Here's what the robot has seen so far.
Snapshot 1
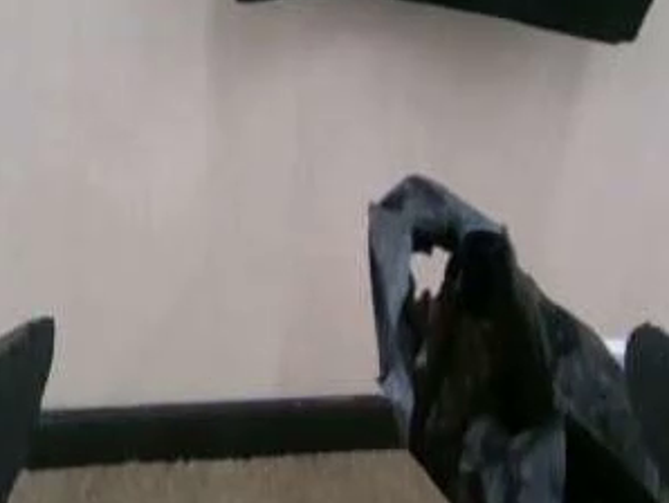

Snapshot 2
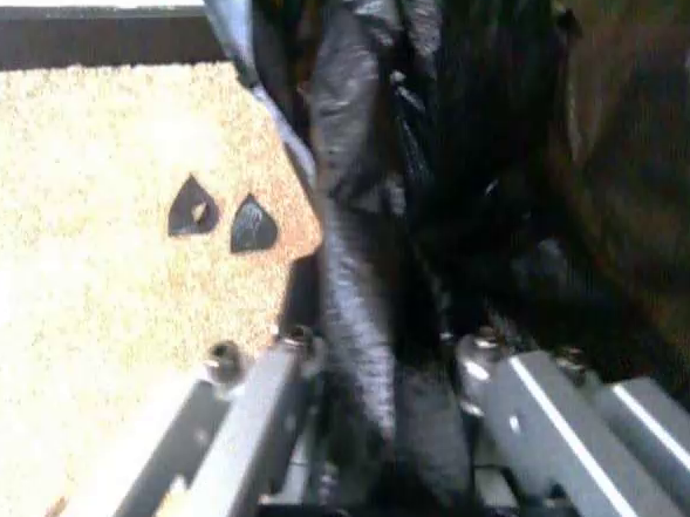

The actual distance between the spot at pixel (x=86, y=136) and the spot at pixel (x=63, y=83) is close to 52mm.
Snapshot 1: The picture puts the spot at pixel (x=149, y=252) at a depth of 575mm.
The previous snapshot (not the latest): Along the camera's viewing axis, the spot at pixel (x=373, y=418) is 733mm out.
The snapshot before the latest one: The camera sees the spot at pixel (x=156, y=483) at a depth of 654mm.
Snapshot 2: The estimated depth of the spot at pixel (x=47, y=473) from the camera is 273mm.
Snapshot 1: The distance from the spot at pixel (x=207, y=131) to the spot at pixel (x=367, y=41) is 128mm.
